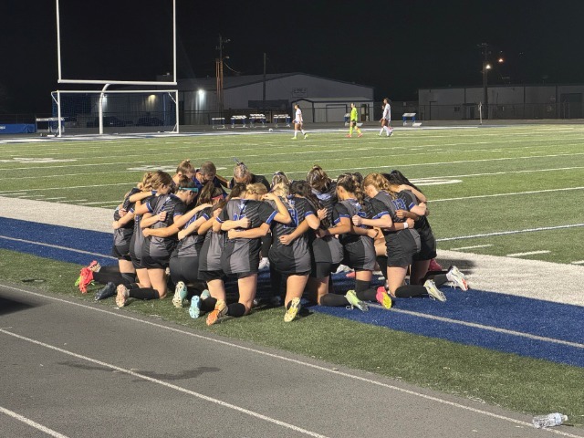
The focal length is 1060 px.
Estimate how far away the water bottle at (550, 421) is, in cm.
585.9
